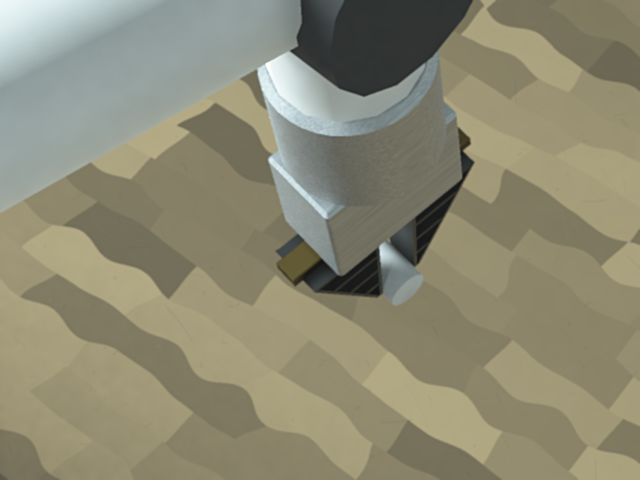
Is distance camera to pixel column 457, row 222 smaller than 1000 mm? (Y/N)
N
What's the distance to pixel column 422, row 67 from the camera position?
612 mm
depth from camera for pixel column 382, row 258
767 mm
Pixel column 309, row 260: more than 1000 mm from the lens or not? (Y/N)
N
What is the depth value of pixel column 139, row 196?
2152 mm
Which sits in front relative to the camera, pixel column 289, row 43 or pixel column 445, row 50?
pixel column 289, row 43
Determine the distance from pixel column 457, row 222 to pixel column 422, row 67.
1507 mm
